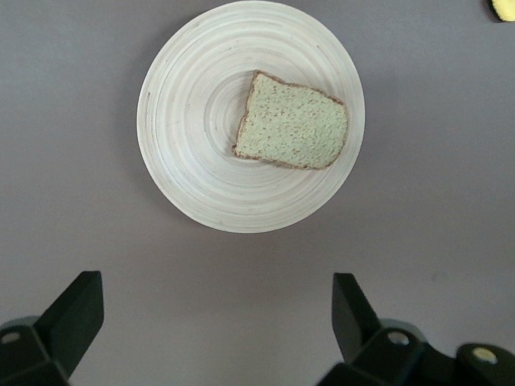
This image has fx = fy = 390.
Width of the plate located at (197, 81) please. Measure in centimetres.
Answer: 30.2 centimetres.
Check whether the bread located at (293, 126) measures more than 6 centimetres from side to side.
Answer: Yes.
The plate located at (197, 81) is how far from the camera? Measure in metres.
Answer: 0.503 metres.
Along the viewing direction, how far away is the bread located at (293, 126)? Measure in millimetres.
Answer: 522 millimetres.
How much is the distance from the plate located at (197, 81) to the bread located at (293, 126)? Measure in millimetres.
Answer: 141 millimetres.
